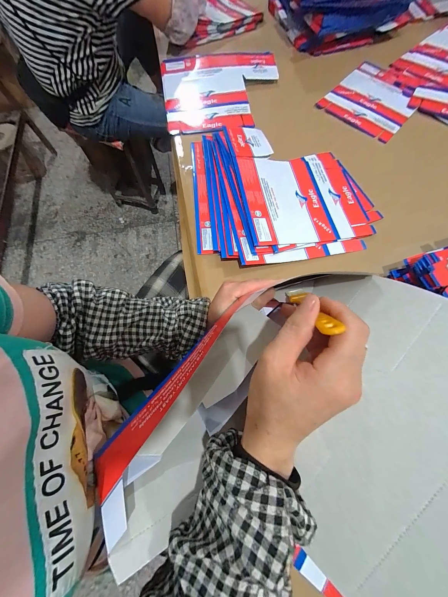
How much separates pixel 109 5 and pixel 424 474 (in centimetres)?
109.6

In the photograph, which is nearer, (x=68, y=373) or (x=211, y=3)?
(x=68, y=373)

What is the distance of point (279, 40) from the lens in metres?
0.79

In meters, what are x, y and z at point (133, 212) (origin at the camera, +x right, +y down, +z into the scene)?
(-0.578, -0.549, 1.433)

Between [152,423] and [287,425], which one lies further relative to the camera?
[152,423]

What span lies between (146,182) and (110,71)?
73.0cm

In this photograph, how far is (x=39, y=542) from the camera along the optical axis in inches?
5.39

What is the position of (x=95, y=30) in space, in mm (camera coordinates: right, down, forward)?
(-370, -769, 643)

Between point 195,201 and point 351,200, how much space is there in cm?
38.0

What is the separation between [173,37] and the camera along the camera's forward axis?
699 millimetres

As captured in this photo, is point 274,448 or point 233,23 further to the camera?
point 233,23

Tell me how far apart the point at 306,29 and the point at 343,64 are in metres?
0.18

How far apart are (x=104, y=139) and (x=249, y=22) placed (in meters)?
0.67

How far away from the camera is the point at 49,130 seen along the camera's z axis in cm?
169.1

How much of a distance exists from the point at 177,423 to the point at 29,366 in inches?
5.28

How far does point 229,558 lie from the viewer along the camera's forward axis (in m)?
0.14

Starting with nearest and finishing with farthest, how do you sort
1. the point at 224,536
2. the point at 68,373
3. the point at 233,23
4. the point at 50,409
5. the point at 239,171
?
1. the point at 224,536
2. the point at 50,409
3. the point at 68,373
4. the point at 239,171
5. the point at 233,23

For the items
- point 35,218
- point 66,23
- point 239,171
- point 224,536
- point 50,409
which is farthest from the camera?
point 35,218

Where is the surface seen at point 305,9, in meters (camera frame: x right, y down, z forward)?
(0.252, -0.890, 0.688)

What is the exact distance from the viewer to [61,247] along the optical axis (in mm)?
1364

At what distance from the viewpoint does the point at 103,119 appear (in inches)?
32.46

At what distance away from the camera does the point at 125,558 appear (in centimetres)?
16.5

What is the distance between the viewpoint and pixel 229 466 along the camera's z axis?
15.4cm
